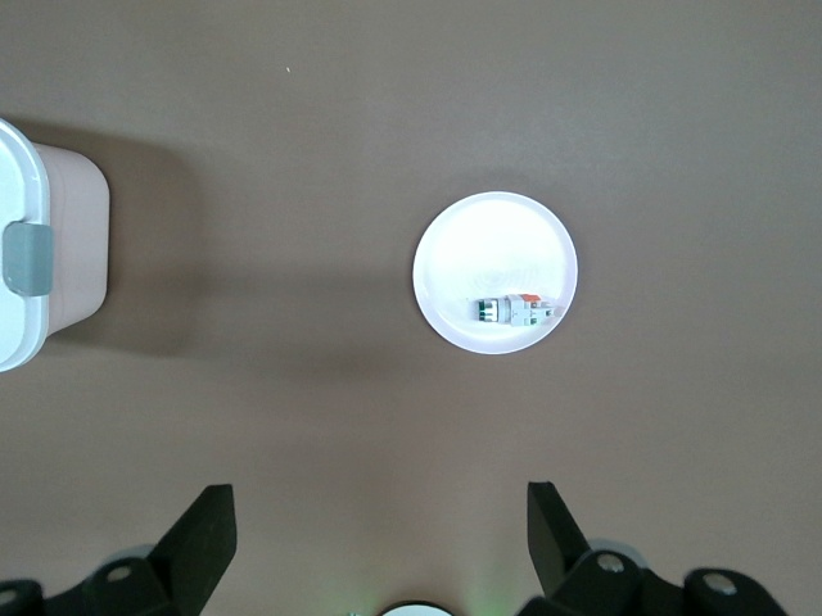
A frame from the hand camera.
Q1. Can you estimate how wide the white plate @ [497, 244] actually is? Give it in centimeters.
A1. 18

